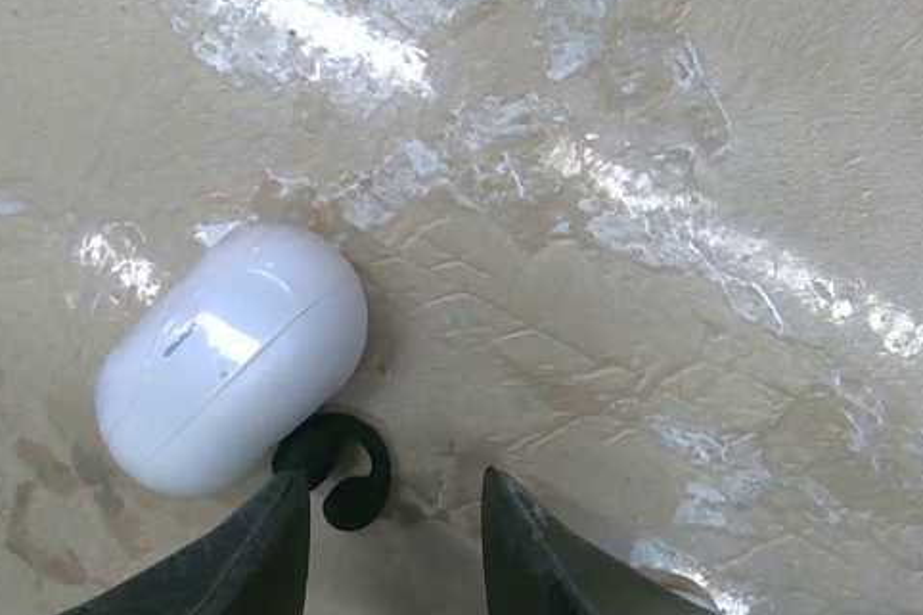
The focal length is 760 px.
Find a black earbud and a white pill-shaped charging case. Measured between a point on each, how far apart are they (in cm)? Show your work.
Black earbud: at (318, 441), depth ≈ 16.5 cm
White pill-shaped charging case: at (259, 332), depth ≈ 14.8 cm
Offset across the image ≈ 2.4 cm
Depth offset = 16.5 - 14.8 = 1.7 cm
Total distance = √(offset across the image² + depth offset²) = √(2.4² + 1.7²) = 2.9 cm
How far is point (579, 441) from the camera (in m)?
0.163
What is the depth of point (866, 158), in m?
0.144
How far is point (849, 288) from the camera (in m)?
0.148
